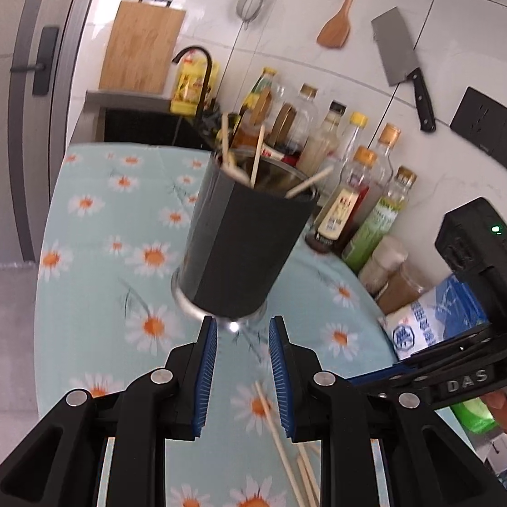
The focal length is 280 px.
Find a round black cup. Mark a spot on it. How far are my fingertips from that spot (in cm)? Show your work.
Where the fingertips would meet: pixel (244, 328), depth ≈ 13.1 cm
Round black cup: pixel (244, 233), depth ≈ 23.2 cm
Ahead = object depth − fingertip depth = 23.2 − 13.1 = 10.1 cm
Right of the fingertips ≈ 0.0 cm
Down from the fingertips ≈ -5.3 cm
Distance = √(ahead² + right² + down²) = √(10.1² + 0.0² + (-5.3)²) = 11.4 cm
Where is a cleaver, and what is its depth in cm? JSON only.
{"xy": [393, 38], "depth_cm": 36.9}
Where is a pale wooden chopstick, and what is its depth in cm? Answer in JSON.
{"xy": [300, 461], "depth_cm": 20.3}
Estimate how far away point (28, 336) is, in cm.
94.5
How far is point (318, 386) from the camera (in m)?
0.073
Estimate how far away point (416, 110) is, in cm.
38.3
